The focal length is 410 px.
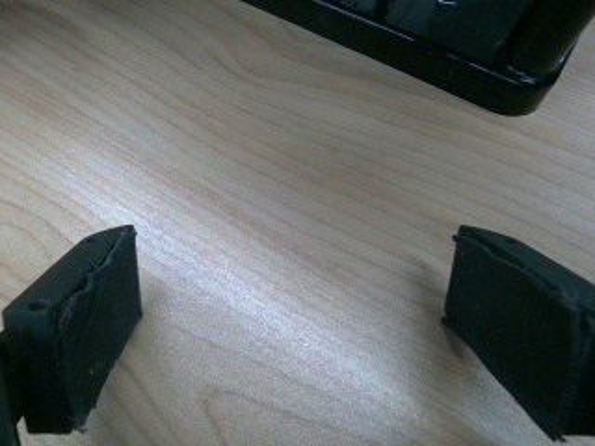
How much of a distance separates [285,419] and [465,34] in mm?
131

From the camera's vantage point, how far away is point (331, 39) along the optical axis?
153mm

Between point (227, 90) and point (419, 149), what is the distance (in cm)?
6.7

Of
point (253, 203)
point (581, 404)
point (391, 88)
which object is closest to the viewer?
point (581, 404)

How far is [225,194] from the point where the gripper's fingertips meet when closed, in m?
0.025

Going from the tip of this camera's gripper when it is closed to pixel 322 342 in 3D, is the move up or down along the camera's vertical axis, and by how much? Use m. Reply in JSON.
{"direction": "down", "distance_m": 0.023}

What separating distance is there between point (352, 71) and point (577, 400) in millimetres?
117

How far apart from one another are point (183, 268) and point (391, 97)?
90mm

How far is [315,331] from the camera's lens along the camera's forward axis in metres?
0.101

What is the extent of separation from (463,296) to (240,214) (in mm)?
60

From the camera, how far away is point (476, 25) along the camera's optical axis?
0.464 ft

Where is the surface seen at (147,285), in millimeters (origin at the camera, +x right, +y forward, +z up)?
(-39, 102, -16)

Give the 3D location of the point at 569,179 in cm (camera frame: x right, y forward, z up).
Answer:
(8.2, 12.9, 1.3)

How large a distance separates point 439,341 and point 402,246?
2.6cm

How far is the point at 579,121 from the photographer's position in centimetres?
14.1

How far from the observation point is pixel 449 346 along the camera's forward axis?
102mm

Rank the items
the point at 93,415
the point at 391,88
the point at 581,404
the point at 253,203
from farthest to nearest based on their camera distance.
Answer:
the point at 391,88 → the point at 253,203 → the point at 93,415 → the point at 581,404

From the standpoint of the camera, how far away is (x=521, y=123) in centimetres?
13.9

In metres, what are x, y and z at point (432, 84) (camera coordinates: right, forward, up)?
(0.046, 0.145, 0.048)

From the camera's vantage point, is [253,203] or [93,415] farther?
[253,203]

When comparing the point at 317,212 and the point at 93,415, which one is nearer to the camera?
the point at 93,415

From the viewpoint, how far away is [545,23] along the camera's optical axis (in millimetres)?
121

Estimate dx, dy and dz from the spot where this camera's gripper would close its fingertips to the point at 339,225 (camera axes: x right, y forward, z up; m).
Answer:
(0.013, 0.003, 0.006)

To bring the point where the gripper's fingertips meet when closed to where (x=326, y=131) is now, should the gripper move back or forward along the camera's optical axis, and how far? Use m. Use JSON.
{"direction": "forward", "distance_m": 0.019}

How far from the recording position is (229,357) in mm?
96

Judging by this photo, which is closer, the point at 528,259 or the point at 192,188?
the point at 528,259

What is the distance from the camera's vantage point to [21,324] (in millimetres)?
53
